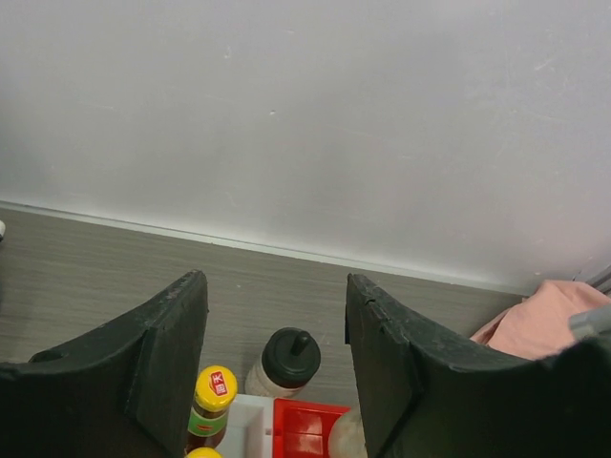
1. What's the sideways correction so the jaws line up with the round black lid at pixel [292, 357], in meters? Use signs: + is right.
0.013
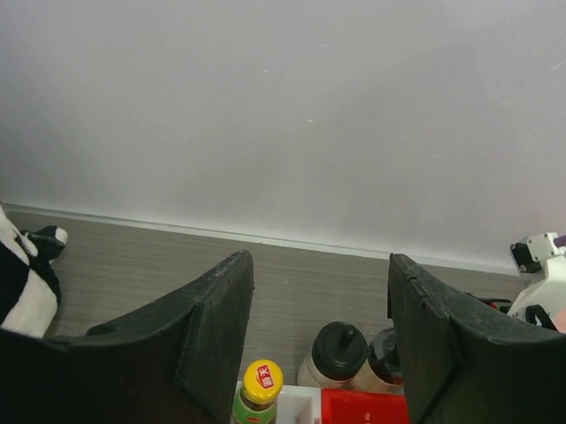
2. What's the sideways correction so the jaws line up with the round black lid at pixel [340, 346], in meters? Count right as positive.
0.019
